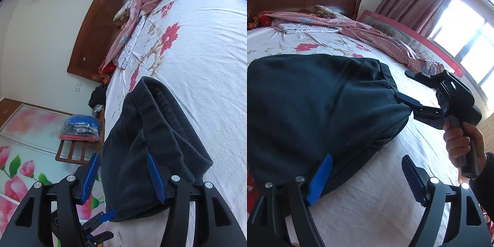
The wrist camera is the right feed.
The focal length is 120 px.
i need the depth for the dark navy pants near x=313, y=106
That's 0.12 meters.

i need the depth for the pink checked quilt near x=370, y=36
That's 0.72 meters.

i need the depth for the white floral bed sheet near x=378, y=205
That's 0.13 meters.

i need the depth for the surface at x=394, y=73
That's 0.51 meters.

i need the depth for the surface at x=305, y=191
That's 0.06 meters.

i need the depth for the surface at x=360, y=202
That's 0.12 meters.

